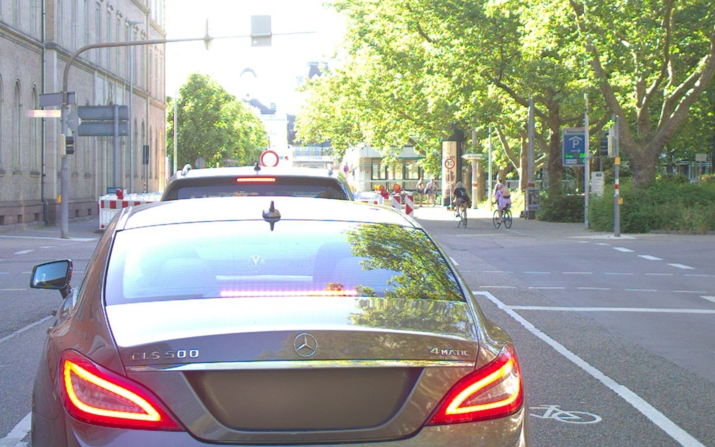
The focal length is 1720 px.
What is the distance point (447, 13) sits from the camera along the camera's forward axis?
72677 millimetres

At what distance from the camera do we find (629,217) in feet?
171

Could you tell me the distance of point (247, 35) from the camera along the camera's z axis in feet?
157

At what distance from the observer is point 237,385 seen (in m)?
5.72

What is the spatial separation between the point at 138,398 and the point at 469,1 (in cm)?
6080

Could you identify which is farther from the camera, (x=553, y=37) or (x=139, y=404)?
(x=553, y=37)

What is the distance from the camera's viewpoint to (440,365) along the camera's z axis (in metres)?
5.78

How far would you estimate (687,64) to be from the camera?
54.6 meters

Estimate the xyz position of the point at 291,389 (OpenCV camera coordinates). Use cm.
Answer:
(-22, 54, 569)

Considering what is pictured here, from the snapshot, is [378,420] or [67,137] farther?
[67,137]

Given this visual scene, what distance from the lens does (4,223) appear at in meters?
47.4

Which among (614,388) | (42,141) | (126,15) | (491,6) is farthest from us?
(126,15)

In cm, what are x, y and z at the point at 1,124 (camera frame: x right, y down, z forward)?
(-974, -270, 4690)

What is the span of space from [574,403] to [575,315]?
26.2ft

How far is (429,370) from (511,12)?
51.6m

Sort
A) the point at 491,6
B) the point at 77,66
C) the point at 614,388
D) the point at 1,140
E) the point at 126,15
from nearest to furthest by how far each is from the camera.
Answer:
1. the point at 614,388
2. the point at 1,140
3. the point at 77,66
4. the point at 491,6
5. the point at 126,15

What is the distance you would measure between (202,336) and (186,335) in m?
0.13

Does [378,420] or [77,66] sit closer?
[378,420]

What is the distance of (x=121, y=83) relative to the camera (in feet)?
229

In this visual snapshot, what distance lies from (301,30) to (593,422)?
37391 millimetres

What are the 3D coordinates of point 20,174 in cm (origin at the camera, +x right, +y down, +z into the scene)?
(-979, -143, 4979)

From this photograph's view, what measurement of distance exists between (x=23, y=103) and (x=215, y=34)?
6.54m

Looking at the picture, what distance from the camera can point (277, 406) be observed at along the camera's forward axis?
226 inches
